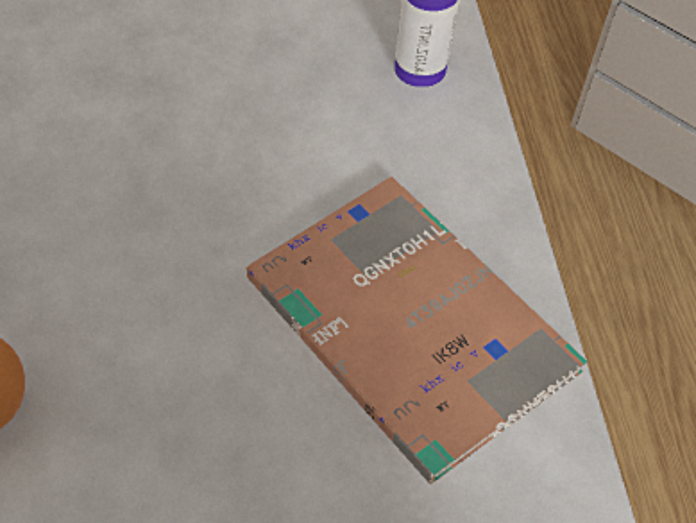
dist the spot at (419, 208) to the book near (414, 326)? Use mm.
108
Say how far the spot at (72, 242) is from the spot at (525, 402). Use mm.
367
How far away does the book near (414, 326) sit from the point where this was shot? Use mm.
795
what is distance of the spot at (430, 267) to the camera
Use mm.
825
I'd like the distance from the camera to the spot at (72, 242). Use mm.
839
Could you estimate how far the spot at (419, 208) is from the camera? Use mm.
856
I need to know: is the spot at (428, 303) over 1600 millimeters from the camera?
Nope
